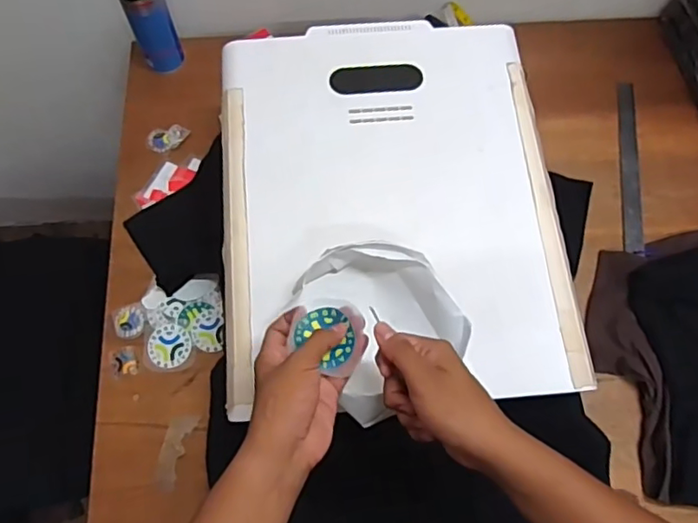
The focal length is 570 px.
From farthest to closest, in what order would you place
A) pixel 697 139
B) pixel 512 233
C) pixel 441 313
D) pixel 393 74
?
pixel 697 139
pixel 393 74
pixel 512 233
pixel 441 313

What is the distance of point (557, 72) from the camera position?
3.268 feet

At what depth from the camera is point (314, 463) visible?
467 mm

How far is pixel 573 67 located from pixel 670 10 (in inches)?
7.50

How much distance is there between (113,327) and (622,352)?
704 mm

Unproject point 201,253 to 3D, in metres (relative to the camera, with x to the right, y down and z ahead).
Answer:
(-0.215, -0.012, 0.824)

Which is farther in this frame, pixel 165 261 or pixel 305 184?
pixel 165 261

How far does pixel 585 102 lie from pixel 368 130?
45.3 cm

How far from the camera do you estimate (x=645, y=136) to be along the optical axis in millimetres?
911

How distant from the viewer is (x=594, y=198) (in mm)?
882

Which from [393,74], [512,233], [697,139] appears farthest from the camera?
[697,139]

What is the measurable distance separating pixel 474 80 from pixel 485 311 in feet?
1.018

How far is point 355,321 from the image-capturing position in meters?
0.529

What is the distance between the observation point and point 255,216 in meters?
0.677

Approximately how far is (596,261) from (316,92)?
1.581ft

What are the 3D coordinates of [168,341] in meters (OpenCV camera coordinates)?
(-0.252, 0.112, 0.788)

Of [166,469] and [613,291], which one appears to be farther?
[613,291]

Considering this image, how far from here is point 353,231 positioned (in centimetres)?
69.0

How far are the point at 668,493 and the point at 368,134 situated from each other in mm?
591

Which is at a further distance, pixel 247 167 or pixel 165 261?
pixel 165 261

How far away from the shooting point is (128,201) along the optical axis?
88.1 cm

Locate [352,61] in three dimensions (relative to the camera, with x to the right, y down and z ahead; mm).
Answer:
(5, -269, 760)

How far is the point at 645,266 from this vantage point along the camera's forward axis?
0.822 meters
